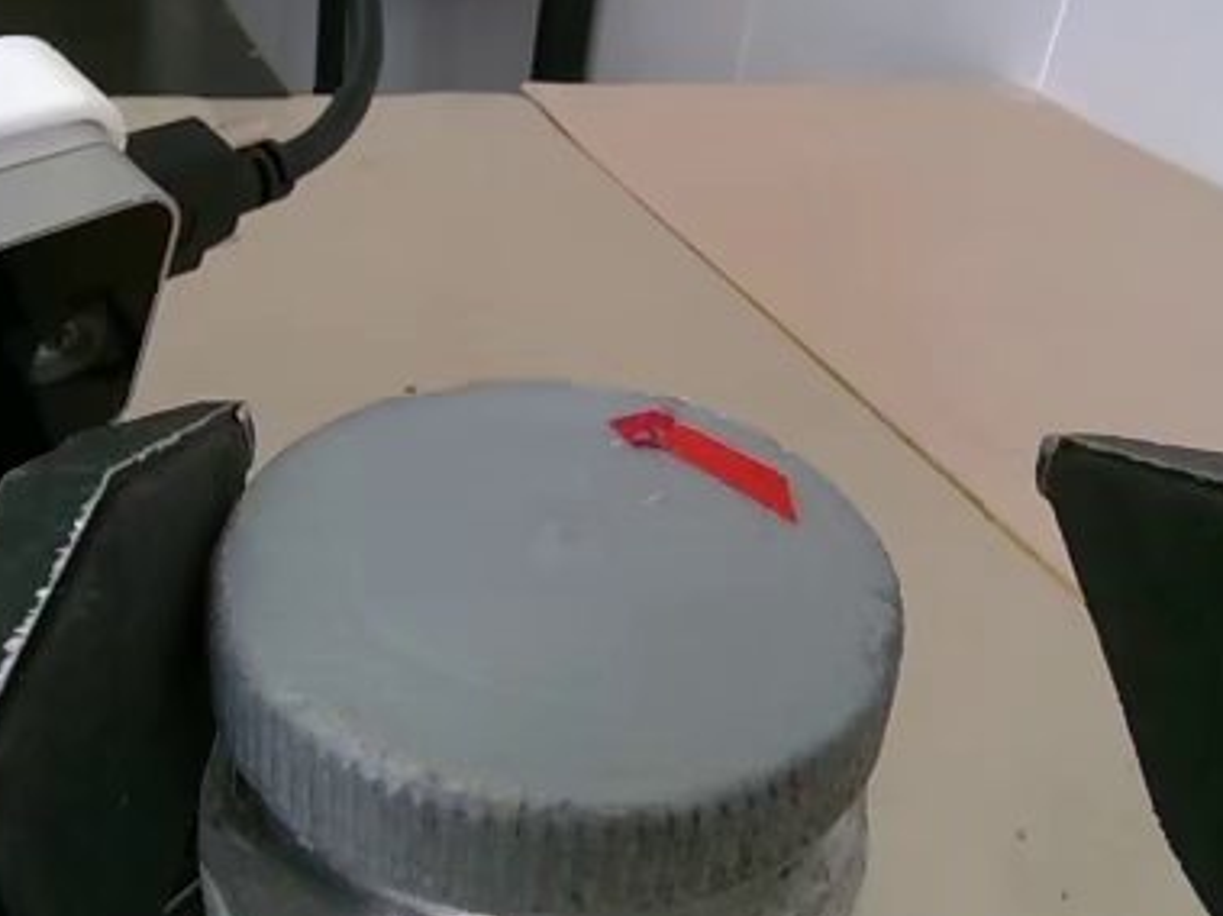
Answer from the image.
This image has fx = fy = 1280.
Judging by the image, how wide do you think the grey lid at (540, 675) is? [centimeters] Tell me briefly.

The grey lid at (540, 675) has a width of 4.1 centimeters.

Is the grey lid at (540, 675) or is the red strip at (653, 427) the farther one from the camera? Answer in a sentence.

In this photo, of the grey lid at (540, 675) and the red strip at (653, 427), the more distant one is the red strip.

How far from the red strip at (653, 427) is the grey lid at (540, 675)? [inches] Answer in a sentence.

The actual distance between the grey lid at (540, 675) and the red strip at (653, 427) is close to 1.1 inches.

